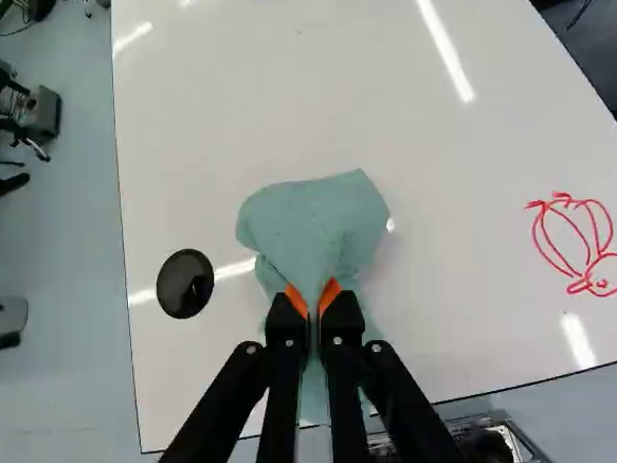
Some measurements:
In camera coordinates, the spot at pixel <319, 6> has a depth of 0.369 meters.
The camera is separated from the spot at pixel <135, 344> by 0.334 meters.
The range from the camera to the spot at pixel <26, 160> is 1.858 meters.
The spot at pixel <53, 49> lies at a distance from the spot at pixel <319, 6> of about 3.007 meters.
Of the spot at pixel <53, 49> and the spot at pixel <292, 362>, the one sitting further away is the spot at pixel <53, 49>.
Seen from the camera, the spot at pixel <290, 374> lies at a depth of 0.109 meters.
